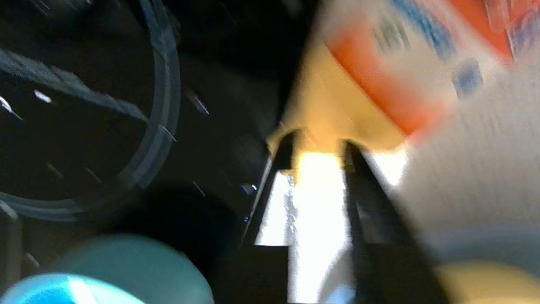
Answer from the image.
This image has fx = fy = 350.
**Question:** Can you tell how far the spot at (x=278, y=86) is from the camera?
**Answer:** 17.3 centimeters

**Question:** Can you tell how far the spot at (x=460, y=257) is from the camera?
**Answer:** 17.7 centimeters

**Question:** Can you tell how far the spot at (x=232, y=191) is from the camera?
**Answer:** 19.9 centimeters

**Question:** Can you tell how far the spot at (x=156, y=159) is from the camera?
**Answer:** 20.0 centimeters

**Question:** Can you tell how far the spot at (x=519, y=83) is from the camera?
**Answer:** 15.0 centimeters

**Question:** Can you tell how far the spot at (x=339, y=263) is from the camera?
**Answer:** 19.2 centimeters

